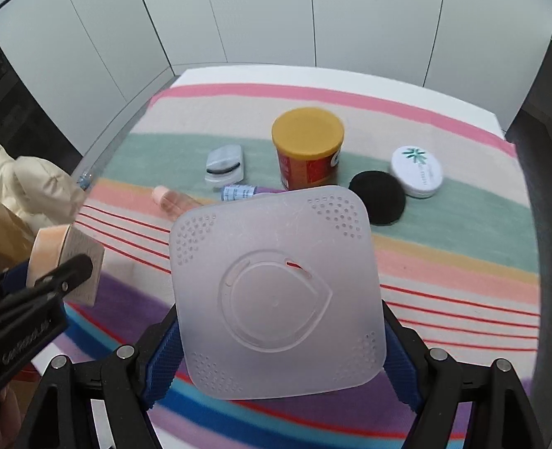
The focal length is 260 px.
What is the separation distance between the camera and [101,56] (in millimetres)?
801

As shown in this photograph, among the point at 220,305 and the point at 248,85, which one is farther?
the point at 248,85

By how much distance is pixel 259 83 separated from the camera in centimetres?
33.1

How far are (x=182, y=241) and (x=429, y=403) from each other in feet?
0.33

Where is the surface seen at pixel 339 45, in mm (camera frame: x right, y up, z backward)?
(252, 724, -823)

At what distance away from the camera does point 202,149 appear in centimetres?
27.9

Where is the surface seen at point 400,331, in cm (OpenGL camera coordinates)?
(4.6, -3.9, -8.0)

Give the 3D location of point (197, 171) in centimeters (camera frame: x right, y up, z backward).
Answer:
(-8.5, 5.8, -26.4)

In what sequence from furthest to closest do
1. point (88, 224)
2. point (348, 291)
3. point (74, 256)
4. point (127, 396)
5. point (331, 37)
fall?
point (331, 37) > point (88, 224) > point (74, 256) > point (348, 291) > point (127, 396)

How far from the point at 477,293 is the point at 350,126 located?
220 millimetres

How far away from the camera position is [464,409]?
12.3 cm

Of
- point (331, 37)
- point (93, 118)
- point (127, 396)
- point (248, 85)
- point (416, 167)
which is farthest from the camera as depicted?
point (93, 118)

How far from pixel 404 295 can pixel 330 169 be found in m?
0.12

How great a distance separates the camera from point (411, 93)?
0.29m

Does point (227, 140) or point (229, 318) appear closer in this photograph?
point (229, 318)

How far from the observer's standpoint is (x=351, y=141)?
0.843 feet

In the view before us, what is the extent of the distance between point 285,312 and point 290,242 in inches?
1.02

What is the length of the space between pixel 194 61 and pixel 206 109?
1.19 m

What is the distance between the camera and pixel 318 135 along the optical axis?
185mm

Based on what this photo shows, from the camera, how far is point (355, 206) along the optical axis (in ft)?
0.31

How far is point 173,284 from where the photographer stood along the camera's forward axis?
94 millimetres

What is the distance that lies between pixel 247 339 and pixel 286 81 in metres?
0.34

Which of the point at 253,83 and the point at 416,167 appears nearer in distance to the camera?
the point at 416,167
